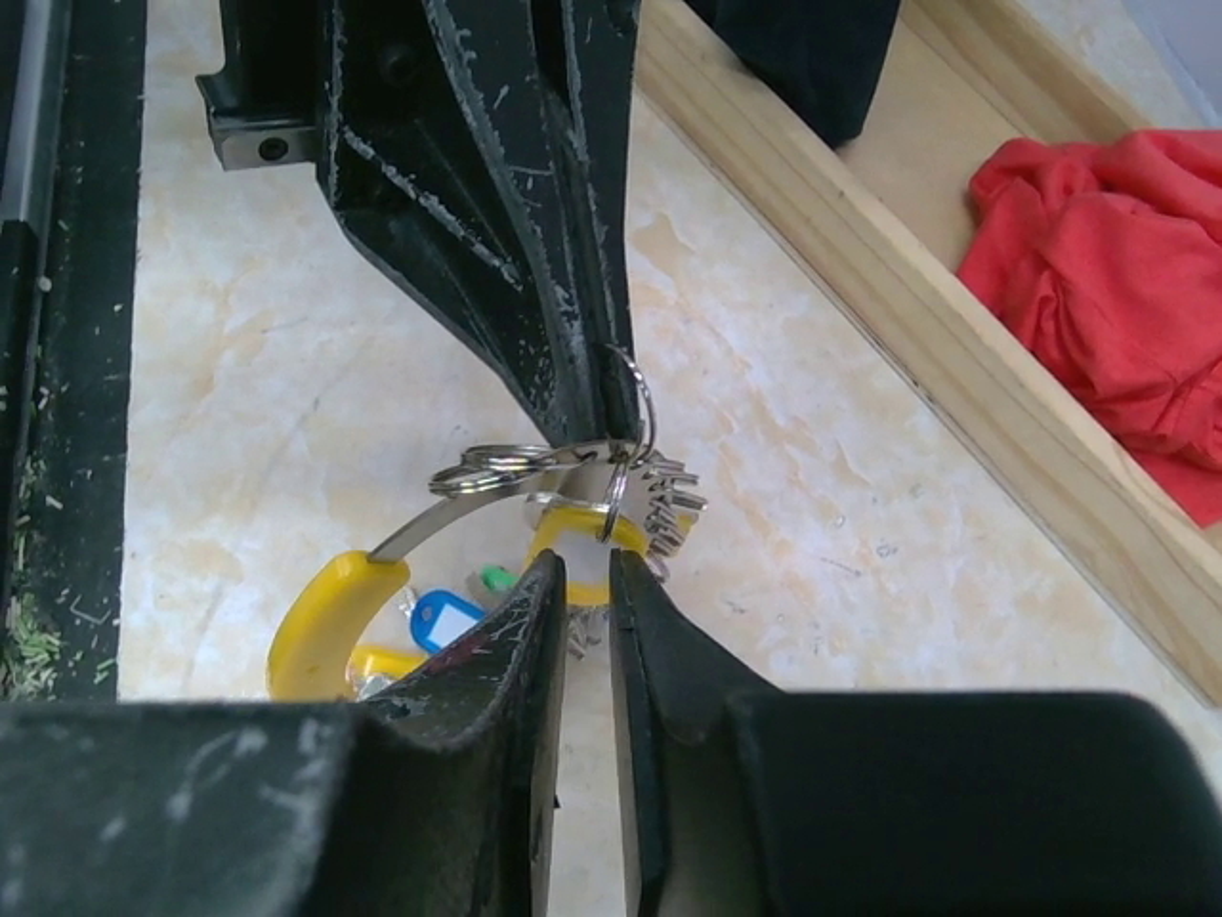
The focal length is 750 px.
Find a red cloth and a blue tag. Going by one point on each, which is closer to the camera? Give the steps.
Red cloth: pixel (1093, 258), depth: about 34.6 cm
Blue tag: pixel (443, 616), depth: about 27.4 cm
Compare the depths: 27.4 < 34.6
Closer to the camera: blue tag
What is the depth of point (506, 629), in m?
0.100
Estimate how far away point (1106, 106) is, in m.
0.444
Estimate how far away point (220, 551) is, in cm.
27.9
